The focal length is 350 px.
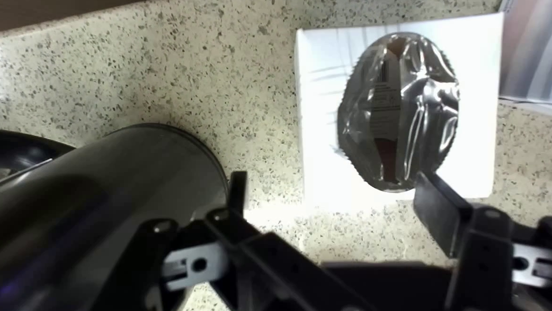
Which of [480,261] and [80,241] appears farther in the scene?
[80,241]

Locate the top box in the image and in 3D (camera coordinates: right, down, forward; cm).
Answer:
(320, 177), at (2.7, 1.3, 21.3)

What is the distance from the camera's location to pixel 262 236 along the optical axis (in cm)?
10.0

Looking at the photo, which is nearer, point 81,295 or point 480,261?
point 480,261

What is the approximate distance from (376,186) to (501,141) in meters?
0.203

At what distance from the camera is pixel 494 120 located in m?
0.202

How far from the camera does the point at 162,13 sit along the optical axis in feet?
1.052

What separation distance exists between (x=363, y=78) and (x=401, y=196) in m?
0.076

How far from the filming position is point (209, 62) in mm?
329

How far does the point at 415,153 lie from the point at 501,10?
0.193 meters

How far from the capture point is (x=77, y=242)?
0.533ft

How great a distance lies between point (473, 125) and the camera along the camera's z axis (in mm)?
203

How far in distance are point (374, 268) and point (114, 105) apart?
1.055ft

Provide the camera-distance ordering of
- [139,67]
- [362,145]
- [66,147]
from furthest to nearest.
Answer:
[139,67] → [66,147] → [362,145]

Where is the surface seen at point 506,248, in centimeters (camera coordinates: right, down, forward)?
(6.2, 2.5, 9.6)

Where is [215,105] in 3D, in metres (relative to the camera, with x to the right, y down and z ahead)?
(-0.059, -0.049, 0.340)

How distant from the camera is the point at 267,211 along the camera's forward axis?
0.367 metres

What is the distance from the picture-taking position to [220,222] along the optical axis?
11.5 centimetres
